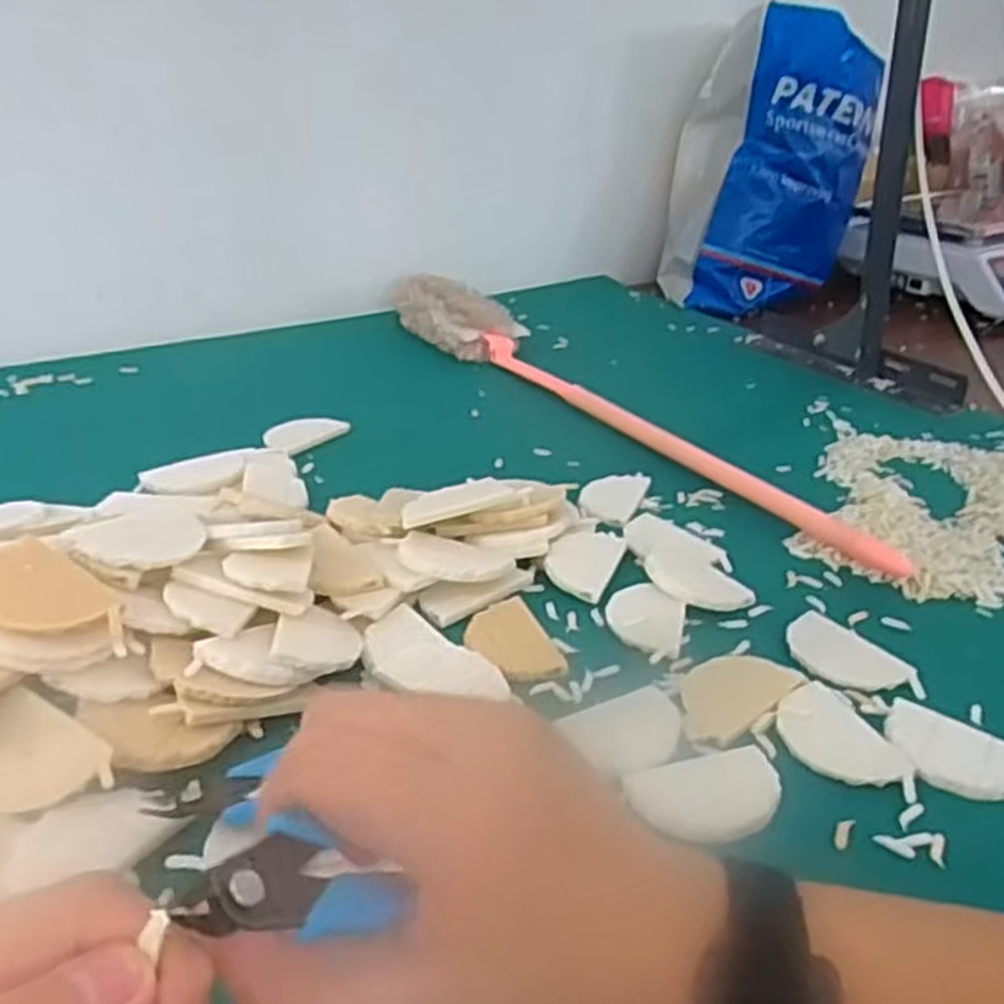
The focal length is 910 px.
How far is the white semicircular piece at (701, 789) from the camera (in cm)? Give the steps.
Opposite edges: (634, 810), (778, 773)
Actual span: about 6.5 cm
Span in pixels = sqrt((778 - 634)^2 + (810 - 773)^2) = 149 px
Depth = focal length * actual span / span in pixels = 910 * 6.5 / 149 = 39.7 cm
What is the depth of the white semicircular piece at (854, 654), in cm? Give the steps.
Opposite edges: (787, 627), (922, 697)
Actual span: about 8.2 cm
Span in pixels = sqrt((922 - 787)^2 + (697 - 627)^2) = 152 px
Depth = focal length * actual span / span in pixels = 910 * 8.2 / 152 = 49.1 cm
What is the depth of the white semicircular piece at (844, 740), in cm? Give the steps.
Opposite edges: (788, 694), (883, 786)
Actual span: about 6.3 cm
Span in pixels = sqrt((883 - 788)^2 + (786 - 694)^2) = 132 px
Depth = focal length * actual span / span in pixels = 910 * 6.3 / 132 = 43.4 cm
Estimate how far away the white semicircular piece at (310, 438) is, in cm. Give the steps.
Opposite edges: (264, 449), (348, 421)
Actual span: about 7.0 cm
Span in pixels = sqrt((348 - 264)^2 + (449 - 421)^2) = 89 px
Depth = focal length * actual span / span in pixels = 910 * 7.0 / 89 = 71.6 cm
